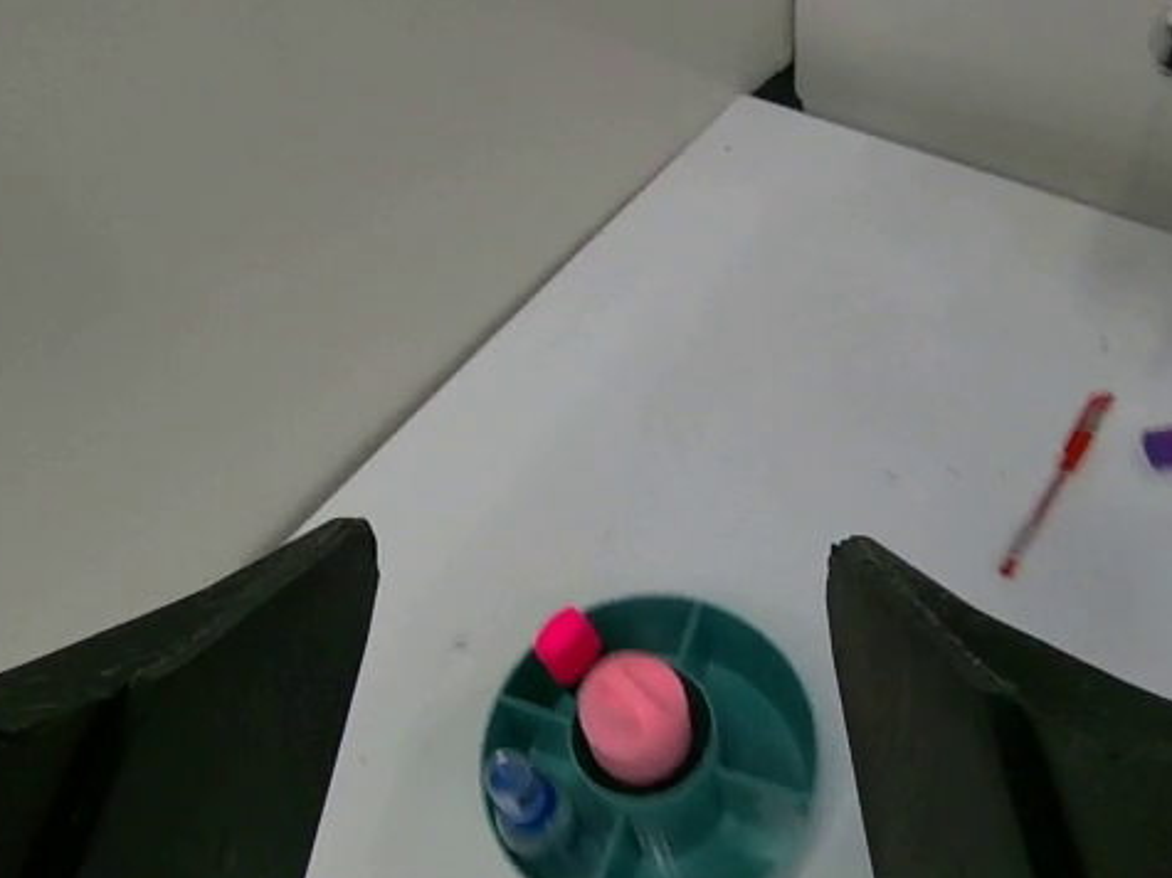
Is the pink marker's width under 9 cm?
yes
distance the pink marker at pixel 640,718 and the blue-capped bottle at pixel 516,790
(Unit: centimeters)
5.4 cm
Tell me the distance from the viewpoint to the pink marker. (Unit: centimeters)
36.3 cm
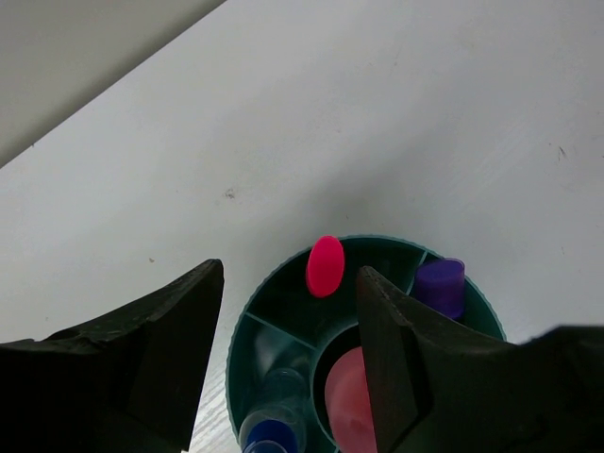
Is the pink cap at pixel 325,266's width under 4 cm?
yes
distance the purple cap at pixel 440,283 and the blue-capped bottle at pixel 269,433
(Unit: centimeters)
10.7 cm
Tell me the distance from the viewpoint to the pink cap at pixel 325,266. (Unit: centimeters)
17.7 cm
